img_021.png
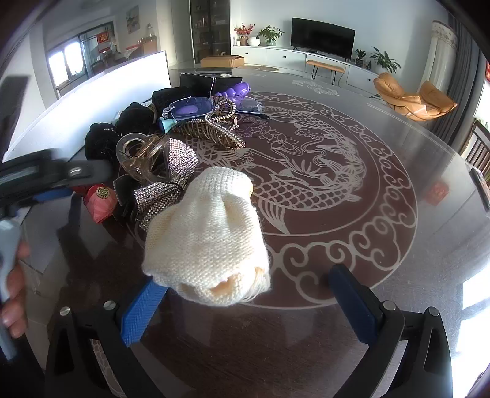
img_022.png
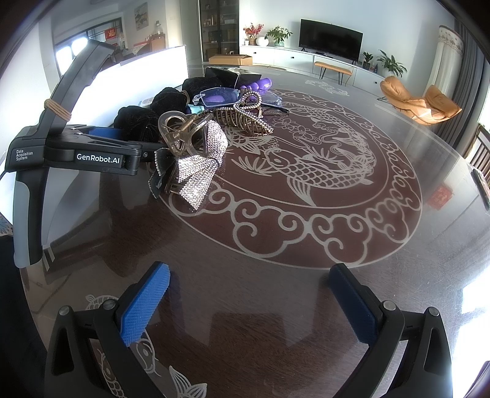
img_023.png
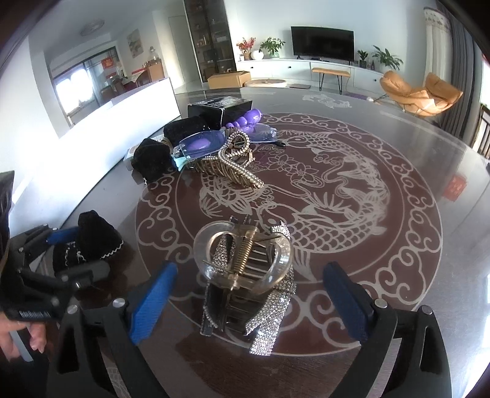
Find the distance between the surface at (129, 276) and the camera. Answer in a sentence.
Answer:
From where the picture was taken, the surface at (129, 276) is about 13.5 cm away.
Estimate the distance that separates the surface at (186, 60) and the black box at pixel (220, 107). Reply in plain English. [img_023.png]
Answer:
Straight-line distance, the surface at (186, 60) to the black box at pixel (220, 107): 442.1 cm.
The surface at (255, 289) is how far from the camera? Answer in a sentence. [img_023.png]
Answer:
By my estimate, the surface at (255, 289) is 8.7 cm from the camera.
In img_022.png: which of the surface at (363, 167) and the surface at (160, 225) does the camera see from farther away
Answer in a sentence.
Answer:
Between the surface at (363, 167) and the surface at (160, 225), the object deeper in the scene is the surface at (363, 167).
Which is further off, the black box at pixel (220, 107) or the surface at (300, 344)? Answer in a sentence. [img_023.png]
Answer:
Of the two, the black box at pixel (220, 107) and the surface at (300, 344), the farther is the black box at pixel (220, 107).
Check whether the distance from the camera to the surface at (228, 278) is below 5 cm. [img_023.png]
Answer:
no
